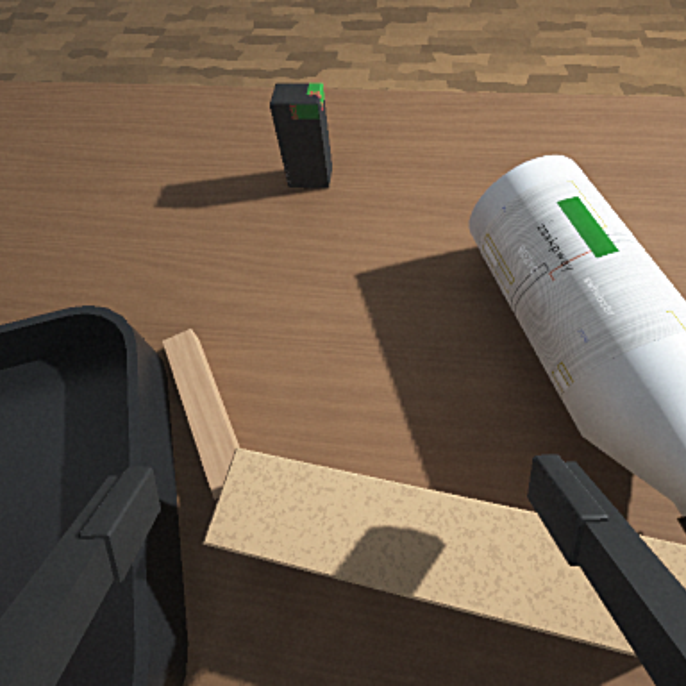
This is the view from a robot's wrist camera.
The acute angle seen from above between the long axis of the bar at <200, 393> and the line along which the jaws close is 66 degrees.
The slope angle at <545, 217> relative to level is 26 degrees.
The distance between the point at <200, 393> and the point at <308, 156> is 16.1cm.
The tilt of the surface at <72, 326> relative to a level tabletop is 90 degrees.
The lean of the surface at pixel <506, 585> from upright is 90 degrees.
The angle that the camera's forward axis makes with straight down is 29 degrees.
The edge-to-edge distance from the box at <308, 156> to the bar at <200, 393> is 12.4cm.
